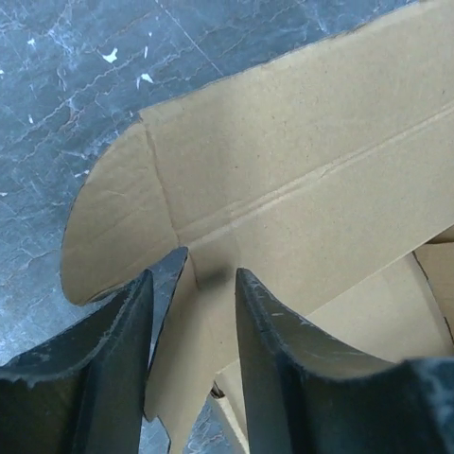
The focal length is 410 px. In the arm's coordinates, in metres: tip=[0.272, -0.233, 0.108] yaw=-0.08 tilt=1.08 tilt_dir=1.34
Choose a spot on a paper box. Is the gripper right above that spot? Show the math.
Paper box: at (299, 170)
Where the gripper would land: (193, 279)
Gap right in the picture ≈ 0.032 m
Gap up in the picture ≈ 0.037 m
Picture right, in the arm's axes = (cos(yaw), sin(yaw)) = (cos(-0.08), sin(-0.08)) = (0.997, -0.080)
Picture up, in the arm's axes = (-sin(yaw), cos(yaw)) = (0.080, 0.997)
Move = gap right × picture right + gap up × picture up = 0.032 × (0.997, -0.080) + 0.037 × (0.080, 0.997) = (0.035, 0.034) m
Target = tip + move = (0.272, -0.233) + (0.035, 0.034) = (0.307, -0.199) m
Distance to move = √(0.035² + 0.034²) = 0.049 m
Lined up (within 0.02 m)? 0.049 ≥ 0.02, so no
